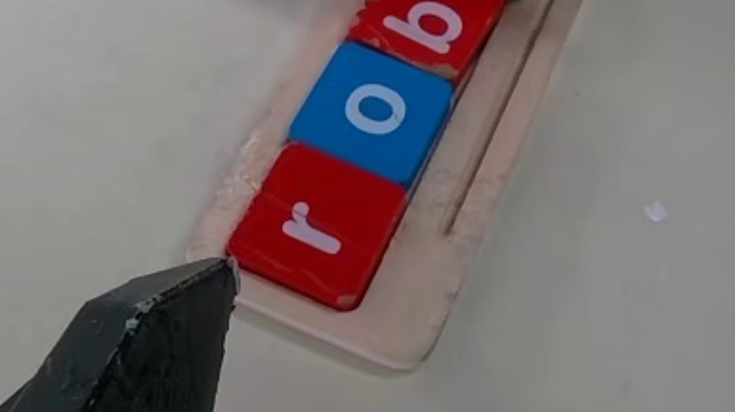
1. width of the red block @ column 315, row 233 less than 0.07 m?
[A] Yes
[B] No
A
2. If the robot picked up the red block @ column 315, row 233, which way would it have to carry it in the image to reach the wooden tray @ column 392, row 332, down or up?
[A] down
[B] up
A
